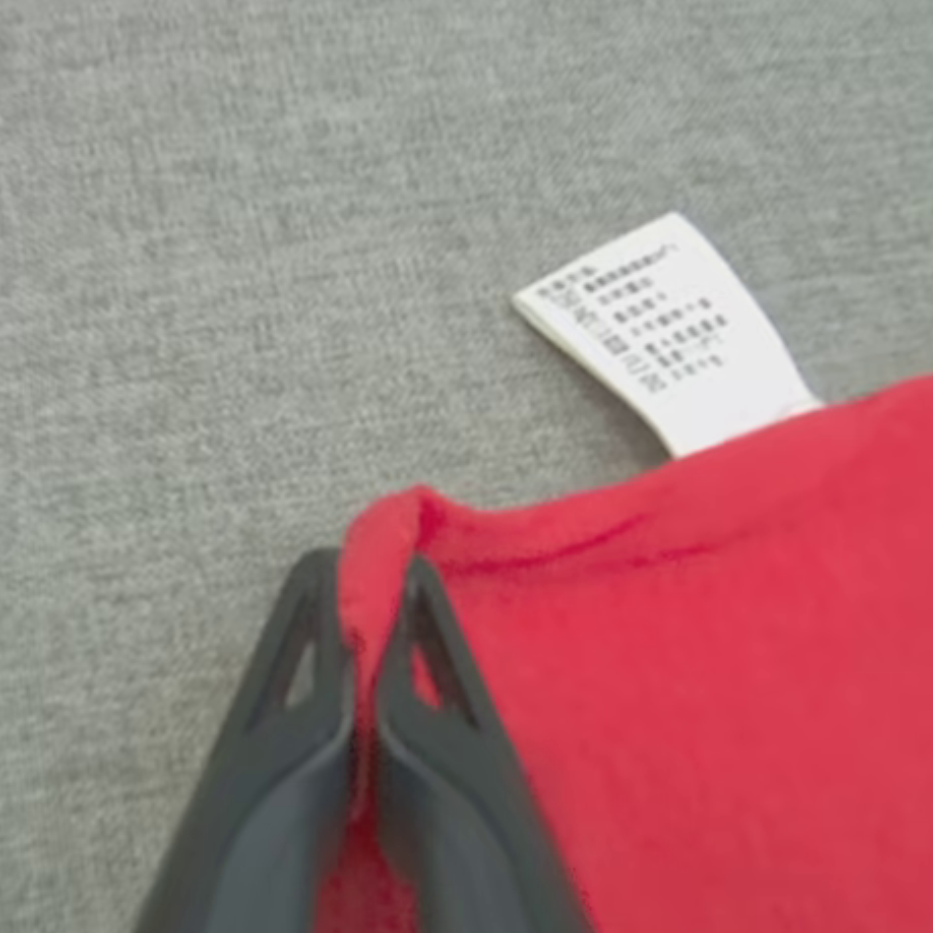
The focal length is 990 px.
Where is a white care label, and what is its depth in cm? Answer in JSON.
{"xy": [669, 336], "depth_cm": 12.1}
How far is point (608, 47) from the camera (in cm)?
13.9
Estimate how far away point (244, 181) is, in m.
0.128
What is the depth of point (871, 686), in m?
0.109
